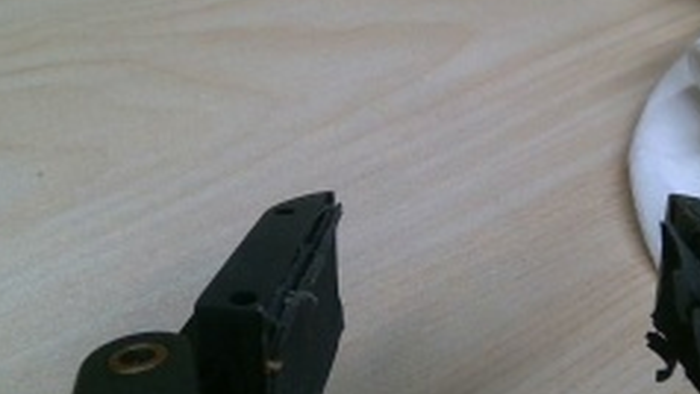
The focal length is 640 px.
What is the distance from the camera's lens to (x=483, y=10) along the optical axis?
0.176 metres

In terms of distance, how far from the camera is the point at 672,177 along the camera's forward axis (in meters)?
0.153

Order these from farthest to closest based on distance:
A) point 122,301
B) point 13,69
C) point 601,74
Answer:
point 601,74
point 13,69
point 122,301

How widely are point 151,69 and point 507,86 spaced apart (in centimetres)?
8.5

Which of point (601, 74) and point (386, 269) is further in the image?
point (601, 74)

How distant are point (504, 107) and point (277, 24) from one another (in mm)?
60

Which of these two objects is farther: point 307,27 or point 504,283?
point 307,27

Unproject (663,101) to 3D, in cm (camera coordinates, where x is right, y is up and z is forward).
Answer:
(8.6, 2.7, 16.6)

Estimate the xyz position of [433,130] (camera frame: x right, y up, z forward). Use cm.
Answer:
(2.0, 1.6, 15.3)

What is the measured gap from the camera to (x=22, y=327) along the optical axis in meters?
0.121

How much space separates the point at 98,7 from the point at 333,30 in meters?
0.054

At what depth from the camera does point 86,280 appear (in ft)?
0.415

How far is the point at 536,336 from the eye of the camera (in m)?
0.130

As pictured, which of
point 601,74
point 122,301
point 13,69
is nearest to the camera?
point 122,301

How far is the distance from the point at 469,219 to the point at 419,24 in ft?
0.191

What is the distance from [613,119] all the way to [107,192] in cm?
12.2

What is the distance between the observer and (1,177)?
5.32 inches

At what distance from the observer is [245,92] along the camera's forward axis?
152 mm

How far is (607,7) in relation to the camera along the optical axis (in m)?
0.183

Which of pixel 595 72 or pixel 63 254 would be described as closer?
pixel 63 254

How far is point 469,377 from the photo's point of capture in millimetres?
124

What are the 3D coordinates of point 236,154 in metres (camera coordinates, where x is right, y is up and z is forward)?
(-0.024, 0.009, 0.143)

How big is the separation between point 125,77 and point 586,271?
0.112 meters
